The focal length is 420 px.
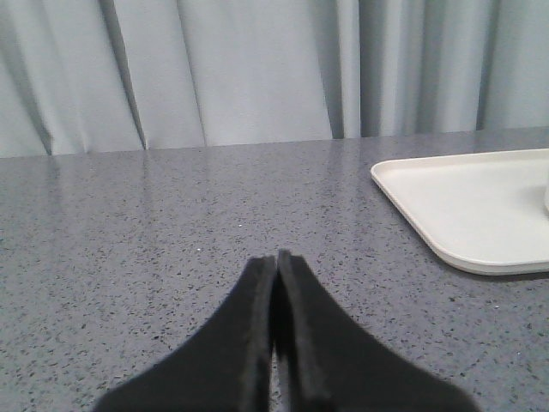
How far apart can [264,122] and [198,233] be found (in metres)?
0.281

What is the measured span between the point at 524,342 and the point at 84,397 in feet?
0.718

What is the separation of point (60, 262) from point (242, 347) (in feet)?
0.979

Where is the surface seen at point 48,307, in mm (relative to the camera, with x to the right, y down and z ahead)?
(-143, 76, 268)

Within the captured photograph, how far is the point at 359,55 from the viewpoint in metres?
0.560

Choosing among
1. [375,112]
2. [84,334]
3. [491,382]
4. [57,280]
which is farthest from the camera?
[375,112]

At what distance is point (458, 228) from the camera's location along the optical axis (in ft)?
1.093

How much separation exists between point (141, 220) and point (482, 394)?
296 mm

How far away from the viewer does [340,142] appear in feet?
1.948

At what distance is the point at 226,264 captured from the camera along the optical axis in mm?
303

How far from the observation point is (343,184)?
438mm

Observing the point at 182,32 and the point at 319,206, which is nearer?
the point at 319,206

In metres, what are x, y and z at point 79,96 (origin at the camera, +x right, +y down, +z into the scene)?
(-0.258, -0.119, 0.559)

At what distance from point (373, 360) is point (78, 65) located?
575 mm

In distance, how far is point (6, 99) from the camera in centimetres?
56.1

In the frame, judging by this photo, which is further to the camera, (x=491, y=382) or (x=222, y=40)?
(x=222, y=40)

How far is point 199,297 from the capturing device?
26.8 centimetres

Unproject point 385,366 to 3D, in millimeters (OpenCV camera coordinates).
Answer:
(16, 26, 62)

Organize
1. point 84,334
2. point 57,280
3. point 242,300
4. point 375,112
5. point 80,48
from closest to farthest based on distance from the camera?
point 242,300 < point 84,334 < point 57,280 < point 80,48 < point 375,112

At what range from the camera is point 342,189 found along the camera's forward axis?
426mm

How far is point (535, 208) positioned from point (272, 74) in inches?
13.72

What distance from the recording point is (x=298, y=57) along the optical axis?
0.556 meters

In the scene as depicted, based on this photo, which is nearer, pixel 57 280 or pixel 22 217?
pixel 57 280
